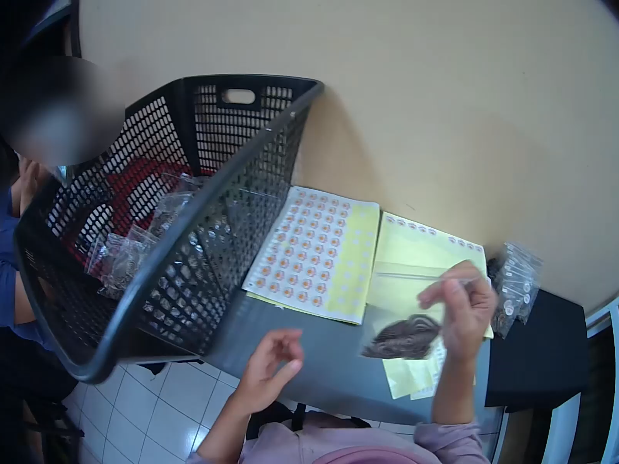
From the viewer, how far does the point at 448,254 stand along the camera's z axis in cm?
54.6

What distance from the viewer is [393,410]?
1.096 feet

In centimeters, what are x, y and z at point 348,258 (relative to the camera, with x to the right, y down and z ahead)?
(8.5, 5.8, 52.2)

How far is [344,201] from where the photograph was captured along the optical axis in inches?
24.99

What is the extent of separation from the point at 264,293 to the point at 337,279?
0.153 meters

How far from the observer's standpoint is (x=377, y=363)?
1.294ft

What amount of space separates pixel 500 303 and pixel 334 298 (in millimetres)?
473

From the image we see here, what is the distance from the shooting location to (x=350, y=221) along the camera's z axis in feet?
1.931

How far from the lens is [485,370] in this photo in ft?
1.182

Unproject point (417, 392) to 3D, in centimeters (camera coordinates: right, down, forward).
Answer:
(20.1, 30.5, 34.2)

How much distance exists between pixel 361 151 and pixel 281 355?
43.9 centimetres

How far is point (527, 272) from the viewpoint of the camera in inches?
18.69

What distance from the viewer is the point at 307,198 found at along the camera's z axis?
62.9cm

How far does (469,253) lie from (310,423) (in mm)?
581

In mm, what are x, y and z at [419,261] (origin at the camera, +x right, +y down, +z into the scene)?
(262, 70, 524)

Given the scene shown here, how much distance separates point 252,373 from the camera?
0.237 m

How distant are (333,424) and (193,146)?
771 mm
